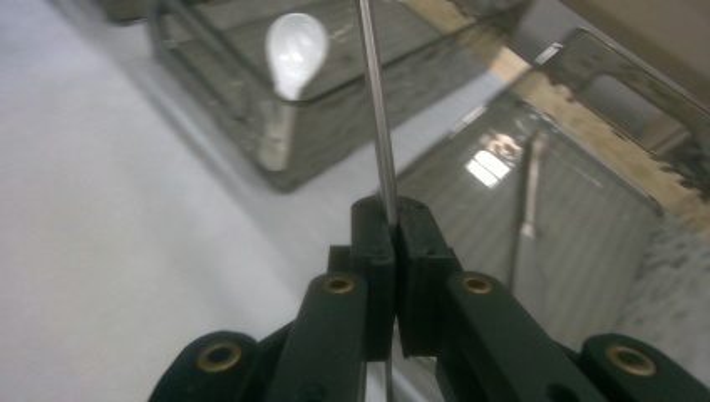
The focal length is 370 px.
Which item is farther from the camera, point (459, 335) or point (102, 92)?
point (102, 92)

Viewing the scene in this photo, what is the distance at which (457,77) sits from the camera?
29.8 cm

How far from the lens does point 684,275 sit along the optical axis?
0.722 feet

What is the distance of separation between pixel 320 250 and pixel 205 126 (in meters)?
0.112

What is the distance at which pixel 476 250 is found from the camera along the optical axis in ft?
0.785

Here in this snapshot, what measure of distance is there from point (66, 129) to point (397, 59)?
195 millimetres

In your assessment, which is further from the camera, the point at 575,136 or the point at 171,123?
the point at 575,136

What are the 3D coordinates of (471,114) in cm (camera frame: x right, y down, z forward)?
(9.9, -7.3, 30.7)

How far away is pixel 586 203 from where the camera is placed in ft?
0.945

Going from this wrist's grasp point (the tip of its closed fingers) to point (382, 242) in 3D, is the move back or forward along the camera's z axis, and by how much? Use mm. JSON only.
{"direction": "back", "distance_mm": 32}

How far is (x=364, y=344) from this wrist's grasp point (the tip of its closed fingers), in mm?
56

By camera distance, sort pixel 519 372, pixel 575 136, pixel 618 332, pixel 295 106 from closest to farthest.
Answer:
pixel 519 372, pixel 295 106, pixel 618 332, pixel 575 136

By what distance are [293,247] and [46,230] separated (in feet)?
0.403

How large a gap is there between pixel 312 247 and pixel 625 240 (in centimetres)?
24.1

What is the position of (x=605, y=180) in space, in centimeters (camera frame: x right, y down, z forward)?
(21.3, -1.8, 30.8)

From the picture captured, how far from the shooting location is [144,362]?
0.531 ft

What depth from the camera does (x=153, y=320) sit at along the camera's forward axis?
171 millimetres

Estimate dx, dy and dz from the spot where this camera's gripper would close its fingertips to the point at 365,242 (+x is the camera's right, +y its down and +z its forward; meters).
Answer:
(-0.006, 0.002, -0.032)

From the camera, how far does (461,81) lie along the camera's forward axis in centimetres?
31.2

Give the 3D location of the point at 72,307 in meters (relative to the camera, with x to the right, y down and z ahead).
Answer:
(-0.129, 0.049, 0.166)

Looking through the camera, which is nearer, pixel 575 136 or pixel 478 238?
pixel 478 238

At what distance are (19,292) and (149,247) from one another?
0.179ft

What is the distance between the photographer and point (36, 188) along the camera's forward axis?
0.622 feet

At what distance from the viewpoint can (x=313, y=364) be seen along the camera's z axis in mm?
51

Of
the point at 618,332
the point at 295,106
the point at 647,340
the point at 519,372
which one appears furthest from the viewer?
the point at 618,332

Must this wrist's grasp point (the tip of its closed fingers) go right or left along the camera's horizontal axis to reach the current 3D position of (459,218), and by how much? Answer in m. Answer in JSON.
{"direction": "right", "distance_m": 0.063}

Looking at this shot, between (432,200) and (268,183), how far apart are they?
110mm
